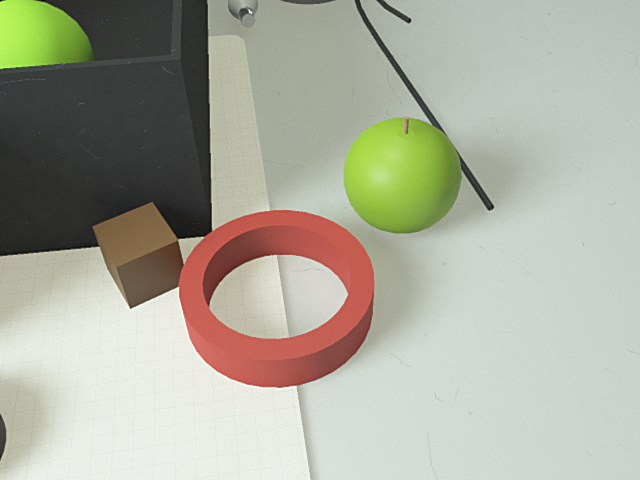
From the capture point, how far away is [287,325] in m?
0.384

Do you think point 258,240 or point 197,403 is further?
point 258,240

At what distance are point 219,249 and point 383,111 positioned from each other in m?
0.185

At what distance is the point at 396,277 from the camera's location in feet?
1.330

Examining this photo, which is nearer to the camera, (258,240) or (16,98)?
(16,98)

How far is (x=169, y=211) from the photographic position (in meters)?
0.408

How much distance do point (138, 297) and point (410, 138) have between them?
0.169 metres

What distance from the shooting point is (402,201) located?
38.8cm

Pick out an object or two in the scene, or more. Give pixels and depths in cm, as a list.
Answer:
- bulb (244, 11): 57.4 cm

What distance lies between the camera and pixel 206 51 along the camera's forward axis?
21.12 inches

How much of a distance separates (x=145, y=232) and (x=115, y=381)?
0.256 ft

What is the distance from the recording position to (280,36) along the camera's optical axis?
0.581m

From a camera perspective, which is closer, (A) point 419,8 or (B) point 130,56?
(B) point 130,56

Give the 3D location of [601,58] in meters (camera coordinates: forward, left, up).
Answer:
(0.551, -0.214, 0.138)

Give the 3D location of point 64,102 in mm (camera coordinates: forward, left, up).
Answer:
(349, 123, 66)

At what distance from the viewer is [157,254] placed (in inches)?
14.78

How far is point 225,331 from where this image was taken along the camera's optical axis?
34.9cm

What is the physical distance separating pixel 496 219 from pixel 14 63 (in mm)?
284
